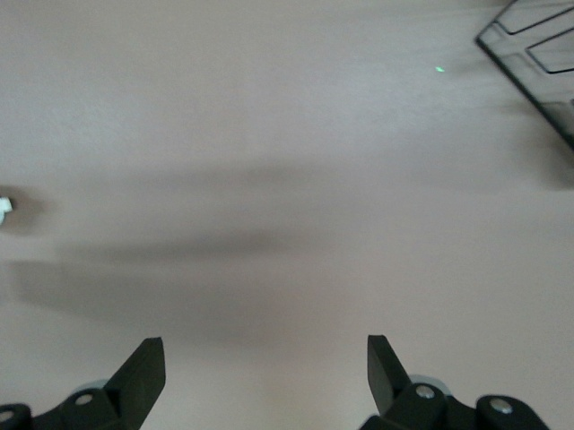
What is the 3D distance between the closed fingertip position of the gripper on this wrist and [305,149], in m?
0.353

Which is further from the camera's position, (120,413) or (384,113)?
(384,113)

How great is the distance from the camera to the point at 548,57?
0.424m

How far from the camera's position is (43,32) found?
478 mm

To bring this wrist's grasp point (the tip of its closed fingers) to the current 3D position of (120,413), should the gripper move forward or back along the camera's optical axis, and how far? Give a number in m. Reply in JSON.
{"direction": "back", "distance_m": 0.052}

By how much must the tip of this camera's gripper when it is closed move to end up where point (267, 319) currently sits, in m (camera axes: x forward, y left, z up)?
(0.388, 0.023, -0.104)

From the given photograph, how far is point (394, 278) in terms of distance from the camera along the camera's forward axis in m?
0.513

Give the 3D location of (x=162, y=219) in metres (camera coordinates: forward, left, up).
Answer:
(0.528, 0.193, -0.004)

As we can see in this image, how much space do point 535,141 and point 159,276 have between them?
57.3 cm

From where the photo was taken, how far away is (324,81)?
45.6 centimetres

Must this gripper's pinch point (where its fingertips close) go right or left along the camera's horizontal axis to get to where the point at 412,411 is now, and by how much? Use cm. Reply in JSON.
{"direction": "right", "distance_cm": 4.5}

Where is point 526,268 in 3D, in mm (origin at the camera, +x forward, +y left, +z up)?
(489, -338, -74)

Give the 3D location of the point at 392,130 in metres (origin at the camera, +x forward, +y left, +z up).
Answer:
(0.463, -0.138, 0.115)

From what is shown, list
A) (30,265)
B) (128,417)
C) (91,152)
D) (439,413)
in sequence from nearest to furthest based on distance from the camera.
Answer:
(439,413) → (128,417) → (91,152) → (30,265)

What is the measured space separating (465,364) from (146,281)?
0.519m

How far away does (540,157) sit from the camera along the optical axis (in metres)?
0.452

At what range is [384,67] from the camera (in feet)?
1.460

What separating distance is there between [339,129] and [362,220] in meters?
0.133

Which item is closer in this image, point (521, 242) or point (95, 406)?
point (95, 406)

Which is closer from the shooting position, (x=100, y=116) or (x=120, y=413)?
(x=120, y=413)

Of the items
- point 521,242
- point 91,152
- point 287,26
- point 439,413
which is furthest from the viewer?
point 91,152

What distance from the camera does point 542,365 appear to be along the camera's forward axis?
0.521 meters

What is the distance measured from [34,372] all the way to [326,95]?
0.699 m

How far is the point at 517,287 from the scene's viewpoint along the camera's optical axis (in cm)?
49.7

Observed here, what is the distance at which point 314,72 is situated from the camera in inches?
17.90

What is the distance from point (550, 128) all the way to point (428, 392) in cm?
48.0
